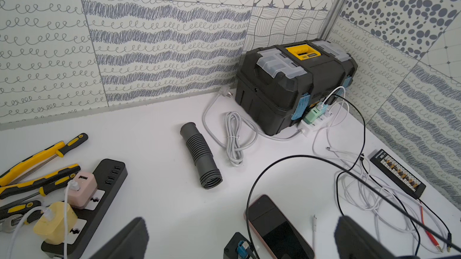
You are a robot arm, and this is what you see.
the toolbox @ (293, 85) forward separation from the gripper tips along the gripper's pointing direction: 42.1cm
the toolbox @ (293, 85) lateral offset from jaws: right: 13.1cm
